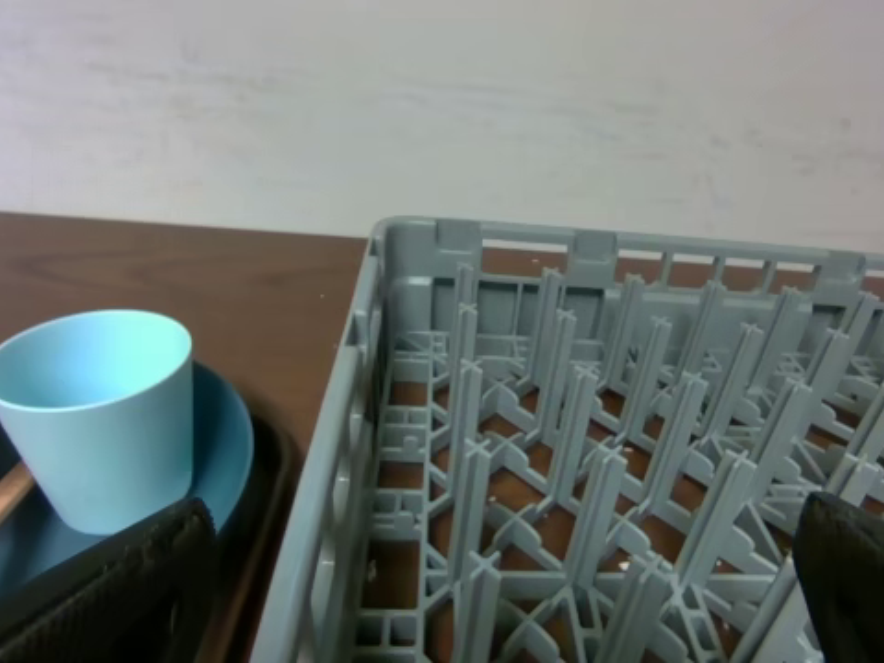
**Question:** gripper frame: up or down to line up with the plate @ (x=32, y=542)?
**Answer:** down

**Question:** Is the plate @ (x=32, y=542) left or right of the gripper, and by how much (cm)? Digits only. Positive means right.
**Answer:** -20.6

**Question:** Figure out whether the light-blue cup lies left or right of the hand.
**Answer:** left

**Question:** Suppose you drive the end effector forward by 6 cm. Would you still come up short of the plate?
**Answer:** Yes

